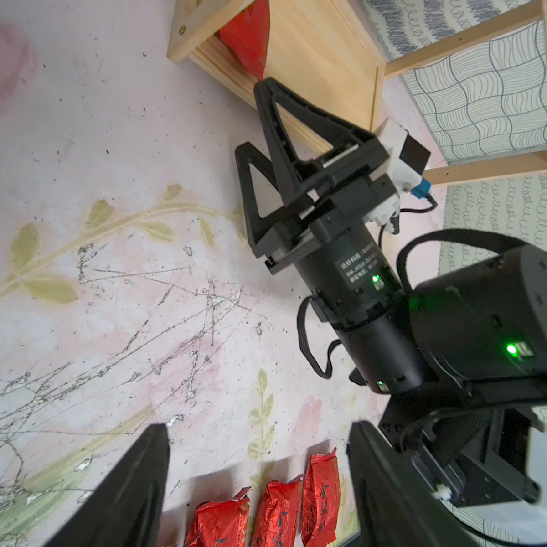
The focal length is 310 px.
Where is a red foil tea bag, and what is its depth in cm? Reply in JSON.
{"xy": [220, 517], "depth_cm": 25.6}
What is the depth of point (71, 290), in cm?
19.3
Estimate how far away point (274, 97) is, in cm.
18.9
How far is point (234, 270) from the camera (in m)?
0.29
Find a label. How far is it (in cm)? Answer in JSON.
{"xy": [360, 265], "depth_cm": 19.3}
